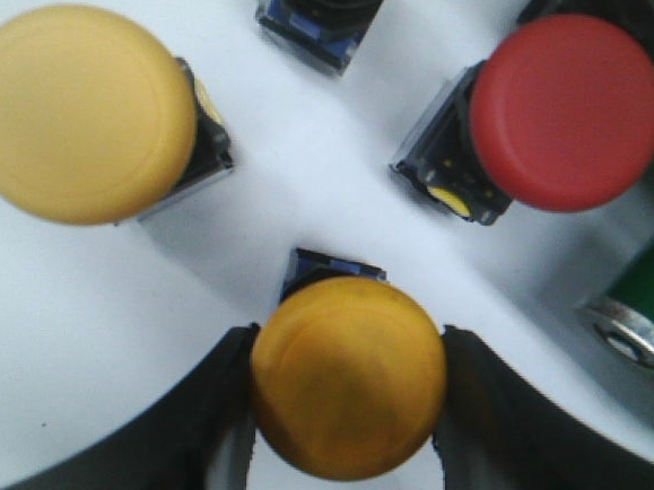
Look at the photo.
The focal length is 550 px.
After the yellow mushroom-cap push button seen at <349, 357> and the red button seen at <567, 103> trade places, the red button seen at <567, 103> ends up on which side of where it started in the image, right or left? left
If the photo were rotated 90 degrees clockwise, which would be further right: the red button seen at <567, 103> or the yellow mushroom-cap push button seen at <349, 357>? the red button
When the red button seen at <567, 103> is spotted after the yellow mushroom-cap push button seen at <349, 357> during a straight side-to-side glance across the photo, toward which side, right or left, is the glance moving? right
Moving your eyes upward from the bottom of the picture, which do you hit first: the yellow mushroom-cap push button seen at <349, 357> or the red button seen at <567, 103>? the yellow mushroom-cap push button
